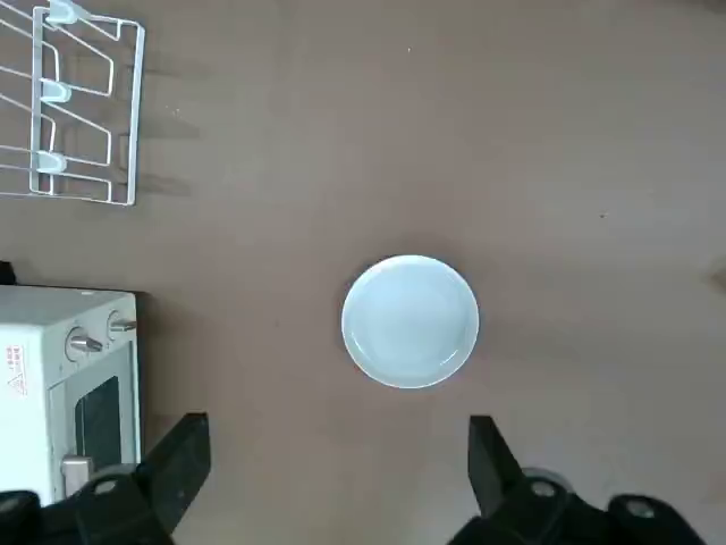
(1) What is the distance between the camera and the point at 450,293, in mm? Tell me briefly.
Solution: It's roughly 593 millimeters from the lens.
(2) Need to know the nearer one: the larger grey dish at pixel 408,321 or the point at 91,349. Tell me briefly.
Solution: The point at 91,349 is nearer the lens.
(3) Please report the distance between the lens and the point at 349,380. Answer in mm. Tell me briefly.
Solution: 626 millimeters.
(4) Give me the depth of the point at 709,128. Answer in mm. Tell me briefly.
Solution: Roughly 571 millimeters.
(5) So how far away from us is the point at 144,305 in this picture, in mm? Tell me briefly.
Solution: It's about 610 millimeters away.
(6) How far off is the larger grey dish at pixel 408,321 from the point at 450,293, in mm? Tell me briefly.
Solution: ~69 millimeters
